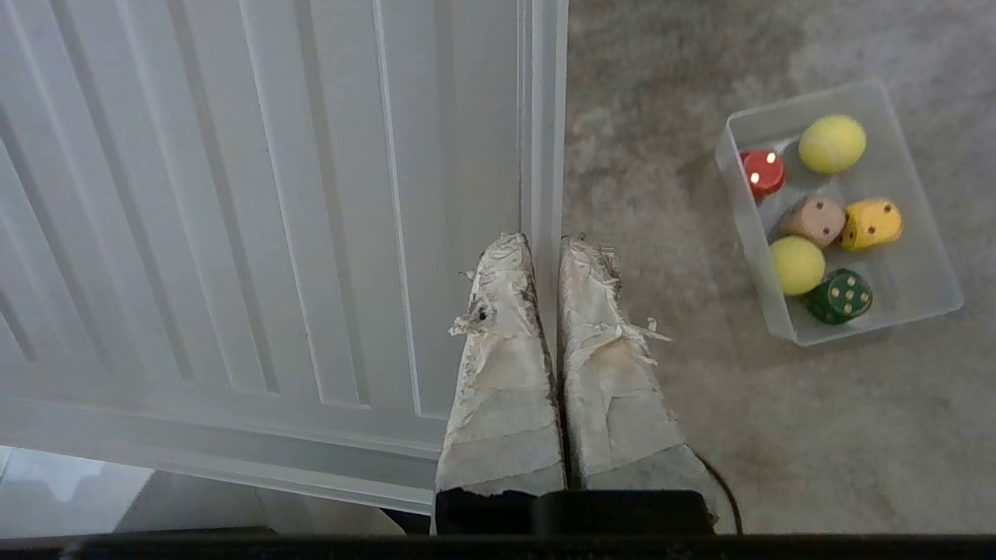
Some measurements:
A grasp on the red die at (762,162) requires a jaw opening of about 4.4 centimetres.
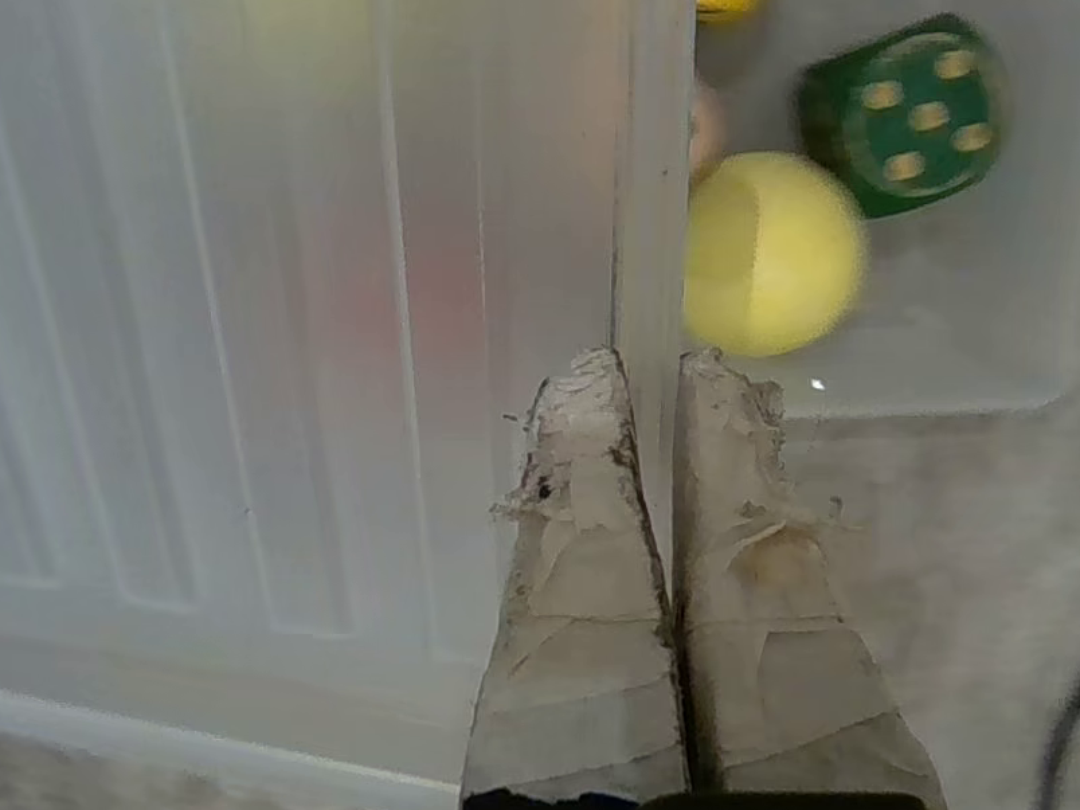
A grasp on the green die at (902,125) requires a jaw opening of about 6.4 centimetres.
